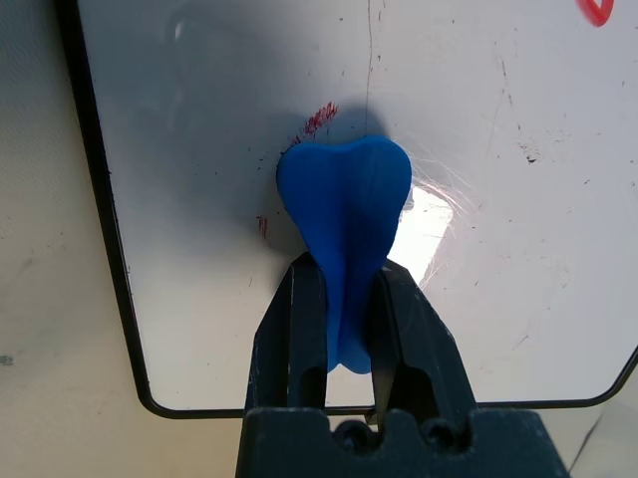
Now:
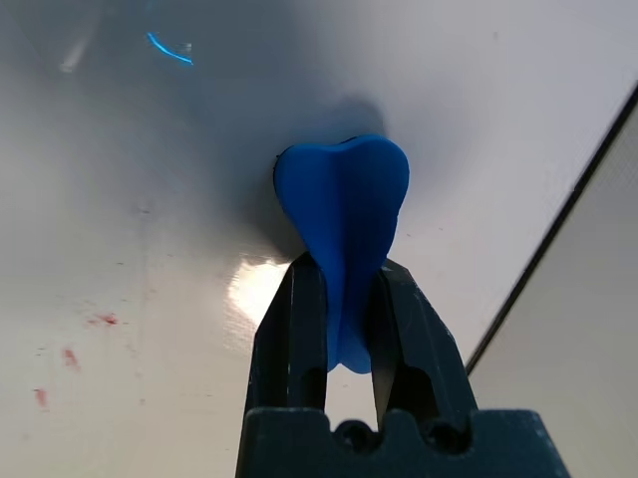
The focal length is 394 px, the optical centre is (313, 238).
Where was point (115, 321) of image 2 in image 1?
hidden
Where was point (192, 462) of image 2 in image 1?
hidden
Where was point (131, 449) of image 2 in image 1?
hidden
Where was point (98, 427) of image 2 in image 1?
hidden
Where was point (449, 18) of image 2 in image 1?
out of view
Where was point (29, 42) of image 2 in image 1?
out of view
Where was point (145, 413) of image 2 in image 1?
hidden
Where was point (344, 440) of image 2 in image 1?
on the gripper
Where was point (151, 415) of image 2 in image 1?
hidden
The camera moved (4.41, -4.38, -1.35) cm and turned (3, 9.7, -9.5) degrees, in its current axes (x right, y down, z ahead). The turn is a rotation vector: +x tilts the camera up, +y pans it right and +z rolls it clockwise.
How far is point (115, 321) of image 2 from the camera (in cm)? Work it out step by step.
Match in image 1: hidden, so can't triangulate
Depth by eye ≈ 13.1 cm
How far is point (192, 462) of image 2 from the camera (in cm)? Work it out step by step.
Match in image 1: hidden, so can't triangulate
Depth by eye ≈ 16.9 cm
